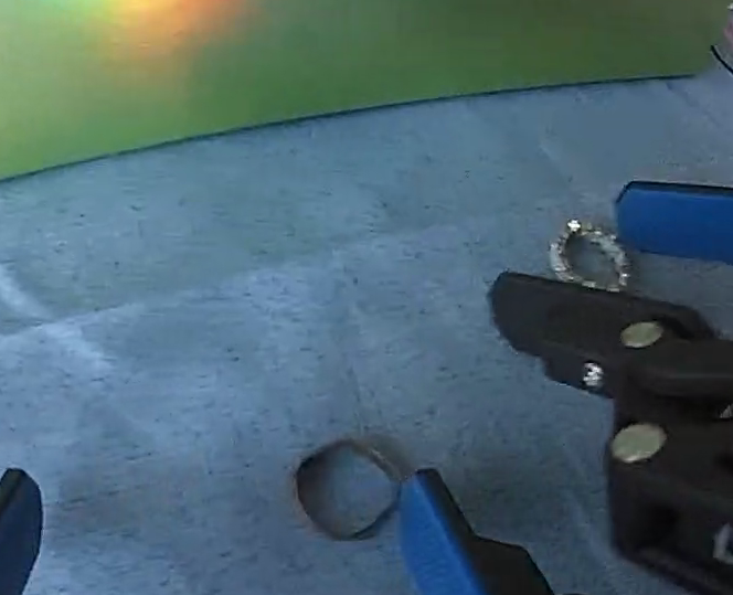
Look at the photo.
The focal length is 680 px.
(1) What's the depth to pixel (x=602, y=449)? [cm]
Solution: 14.1 cm.
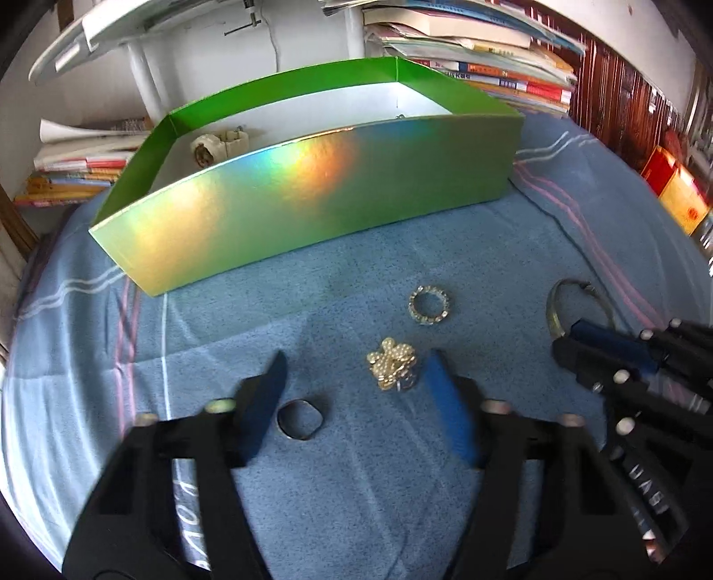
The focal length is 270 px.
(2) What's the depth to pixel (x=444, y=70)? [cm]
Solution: 27.1 cm.
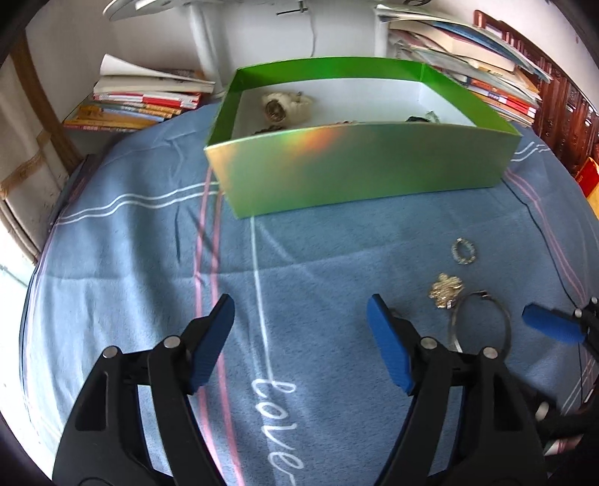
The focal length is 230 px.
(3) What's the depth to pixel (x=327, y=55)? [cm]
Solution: 39.1 cm.
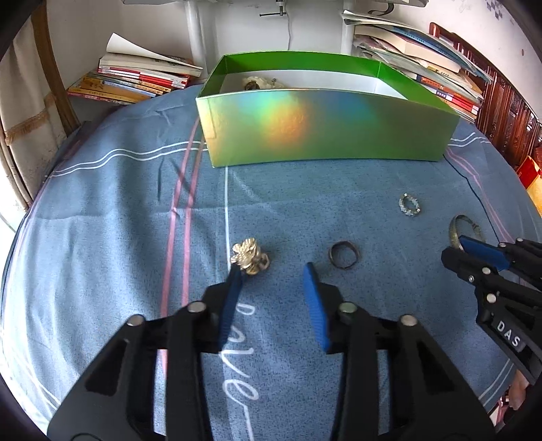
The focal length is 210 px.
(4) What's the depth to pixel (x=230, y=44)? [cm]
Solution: 38.0 cm.
